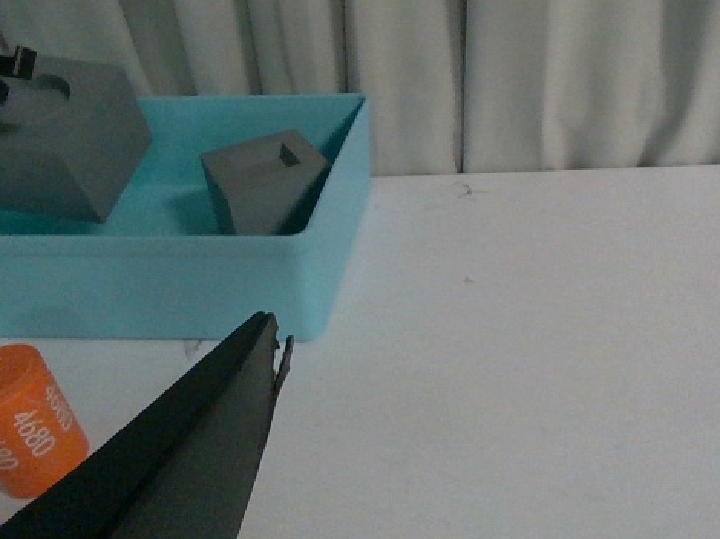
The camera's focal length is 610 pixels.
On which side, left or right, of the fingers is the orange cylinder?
left
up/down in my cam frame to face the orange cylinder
down
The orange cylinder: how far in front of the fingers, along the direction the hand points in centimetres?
14.2 cm
